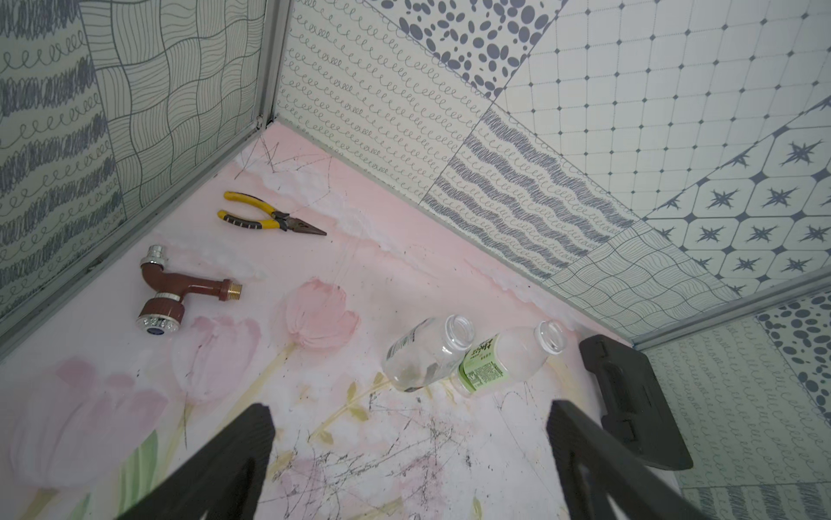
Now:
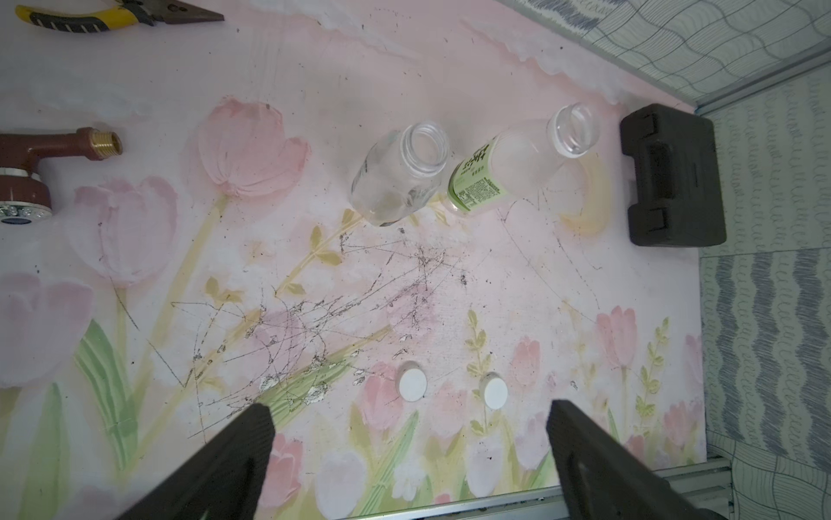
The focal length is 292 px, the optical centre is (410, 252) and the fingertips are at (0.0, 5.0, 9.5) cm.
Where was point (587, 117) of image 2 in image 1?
[558, 330]
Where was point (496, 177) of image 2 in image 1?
[501, 362]
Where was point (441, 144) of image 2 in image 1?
[469, 330]
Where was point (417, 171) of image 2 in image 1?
[455, 344]
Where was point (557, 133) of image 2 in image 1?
[541, 336]
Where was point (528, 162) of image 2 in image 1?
[520, 356]
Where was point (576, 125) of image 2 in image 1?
[552, 334]
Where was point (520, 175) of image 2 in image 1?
[516, 364]
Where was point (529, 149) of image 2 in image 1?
[520, 346]
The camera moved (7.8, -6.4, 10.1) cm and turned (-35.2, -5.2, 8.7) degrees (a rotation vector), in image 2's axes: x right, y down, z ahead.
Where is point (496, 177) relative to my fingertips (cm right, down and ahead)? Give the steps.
In image 1: (501, 362)
Lens distortion: small
With the camera's turn undone = (501, 362) rotated by (35.2, 5.2, -8.7) degrees = (531, 160)
Shift in x = 531 − 496 = 35 px
Pixels from centre = 531 − 410 = 121 px
Depth = (focal length × move right − pixels from centre × move ahead) ÷ shift = (292 × 7.8 − 121 × 10.1) ÷ 35 = (2277.6 − 1222.1) ÷ 35 = 1055.5 ÷ 35 = 30.2 cm
Right of the camera ≈ 9.0 cm
Down from the camera ≈ -7.3 cm
From the fingertips = (right, down, depth) − fingertips = (9.0, -7.3, 30.2) − (0.0, 5.0, 9.5) = (9.0, -12.3, 20.7) cm
Between the fingers? no
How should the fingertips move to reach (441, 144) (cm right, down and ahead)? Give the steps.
In image 1: (469, 330)
Lens distortion: small
With the camera's turn undone = (469, 330) rotated by (35.2, 5.2, -8.7) degrees = (498, 131)
Shift in x = 498 − 441 = 57 px
Pixels from centre = 498 − 410 = 88 px
Depth = (focal length × move right − pixels from centre × move ahead) ÷ shift = (292 × 7.8 − 88 × 10.1) ÷ 57 = (2277.6 − 888.8) ÷ 57 = 1388.8 ÷ 57 = 24.4 cm
Right of the camera ≈ 2.6 cm
Down from the camera ≈ -8.5 cm
From the fingertips = (right, down, depth) − fingertips = (2.6, -8.5, 24.4) − (0.0, 5.0, 9.5) = (2.6, -13.5, 14.9) cm
Between the fingers? no
